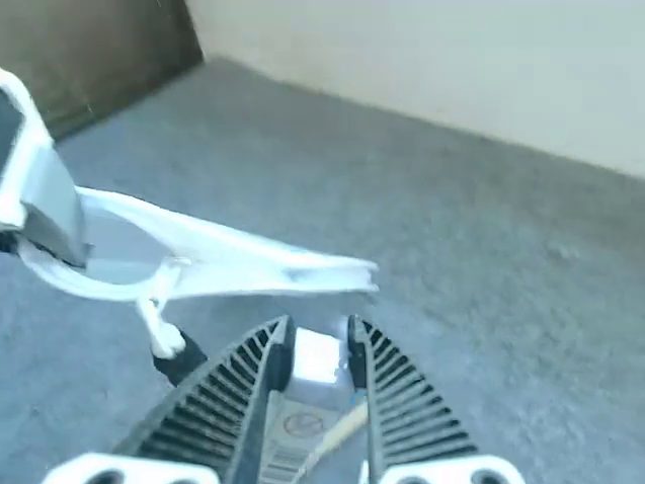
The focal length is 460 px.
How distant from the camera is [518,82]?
1.411 ft

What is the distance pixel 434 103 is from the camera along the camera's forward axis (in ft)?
1.658

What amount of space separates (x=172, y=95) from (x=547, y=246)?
539 mm

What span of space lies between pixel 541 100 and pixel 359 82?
0.716ft

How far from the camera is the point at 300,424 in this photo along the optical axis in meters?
0.135

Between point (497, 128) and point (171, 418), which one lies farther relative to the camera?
point (497, 128)

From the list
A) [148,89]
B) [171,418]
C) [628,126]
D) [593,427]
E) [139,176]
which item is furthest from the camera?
[148,89]

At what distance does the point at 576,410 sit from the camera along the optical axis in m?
0.268

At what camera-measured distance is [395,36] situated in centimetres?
49.0

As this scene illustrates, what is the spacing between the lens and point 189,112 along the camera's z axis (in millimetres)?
617

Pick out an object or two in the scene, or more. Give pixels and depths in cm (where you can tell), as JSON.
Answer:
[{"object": "small white eraser-like block", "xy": [315, 357], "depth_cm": 12.5}, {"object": "pouch", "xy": [213, 257]}, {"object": "pale wall", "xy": [455, 70], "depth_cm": 46.7}]

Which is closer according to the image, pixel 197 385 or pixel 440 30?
pixel 197 385

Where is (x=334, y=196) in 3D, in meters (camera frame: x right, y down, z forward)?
(0.012, -0.044, 0.446)

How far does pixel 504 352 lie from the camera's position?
30.1 centimetres

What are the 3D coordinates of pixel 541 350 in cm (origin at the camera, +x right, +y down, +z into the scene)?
(14.4, 7.2, 29.9)

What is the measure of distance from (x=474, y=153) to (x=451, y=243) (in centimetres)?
13.3

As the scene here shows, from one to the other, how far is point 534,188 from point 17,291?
474 mm

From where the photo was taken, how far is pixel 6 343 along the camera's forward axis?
37.5cm
